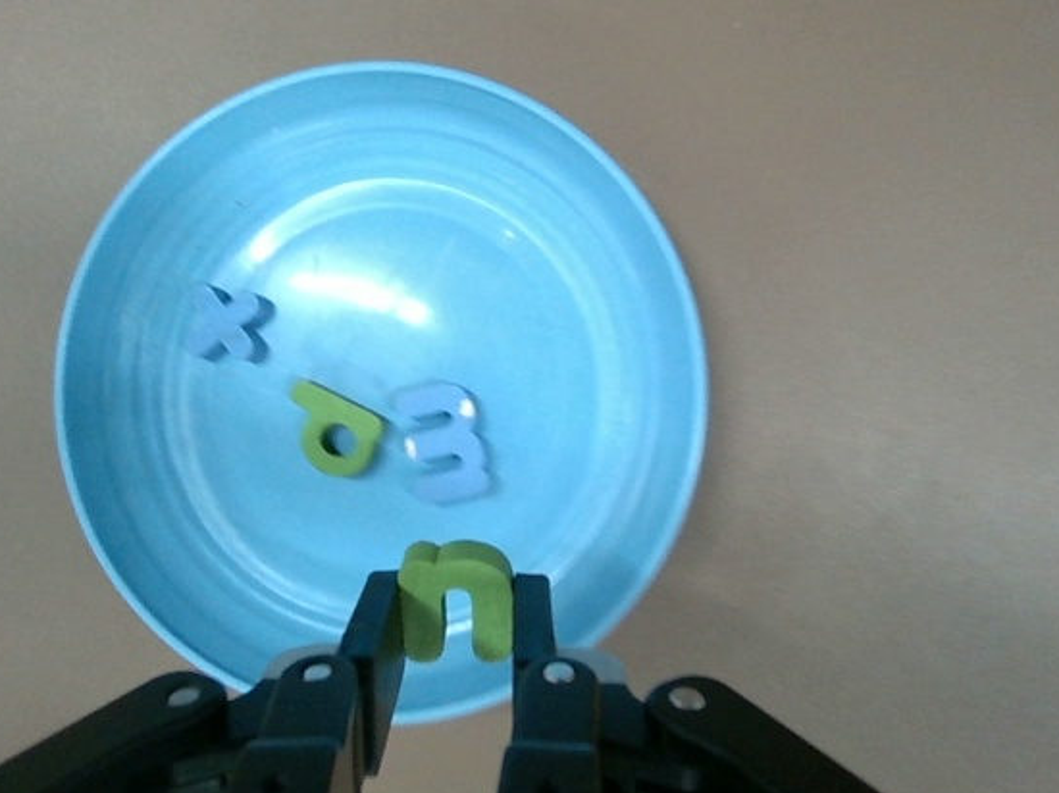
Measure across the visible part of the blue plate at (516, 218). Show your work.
Real size ≈ 19.6 cm
Opposite edges: (55, 405), (701, 328)
Size in pixels = sqrt((701 - 55)^2 + (405 - 328)^2) = 651 px
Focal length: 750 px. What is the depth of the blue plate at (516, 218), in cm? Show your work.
Depth = focal length * real size / size in pixels = 750 * 19.6 / 651 = 22.6 cm
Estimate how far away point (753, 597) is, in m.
0.238
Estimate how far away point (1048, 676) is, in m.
0.230
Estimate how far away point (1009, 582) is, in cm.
23.2
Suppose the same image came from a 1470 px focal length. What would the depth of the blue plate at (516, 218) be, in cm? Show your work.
Depth = focal length * real size / size in pixels = 1470 * 19.6 / 651 = 44.3 cm
